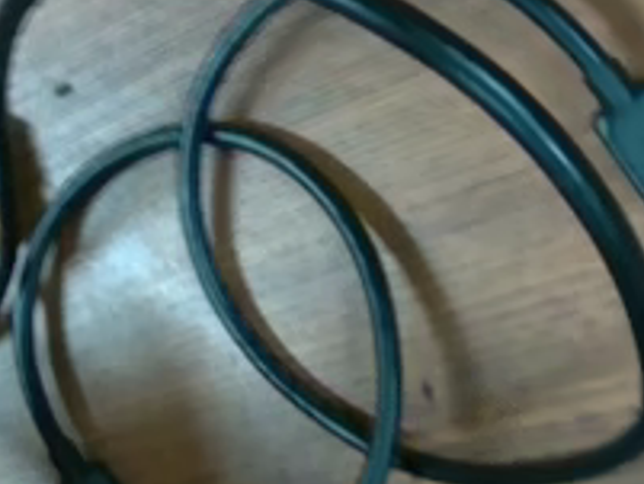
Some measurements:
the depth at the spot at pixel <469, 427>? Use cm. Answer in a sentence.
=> The range from the camera to the spot at pixel <469, 427> is 22.9 cm.
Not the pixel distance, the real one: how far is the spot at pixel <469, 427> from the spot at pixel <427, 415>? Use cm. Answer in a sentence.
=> Measured point to point, the spot at pixel <469, 427> and the spot at pixel <427, 415> are 1.0 cm apart.
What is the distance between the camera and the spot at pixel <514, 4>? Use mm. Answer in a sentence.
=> Measured from the camera, the spot at pixel <514, 4> is 215 mm away.
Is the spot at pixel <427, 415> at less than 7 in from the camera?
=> No.
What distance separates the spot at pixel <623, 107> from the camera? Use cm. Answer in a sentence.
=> The z-distance from the camera to the spot at pixel <623, 107> is 20.5 cm.
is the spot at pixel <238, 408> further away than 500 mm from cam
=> No.
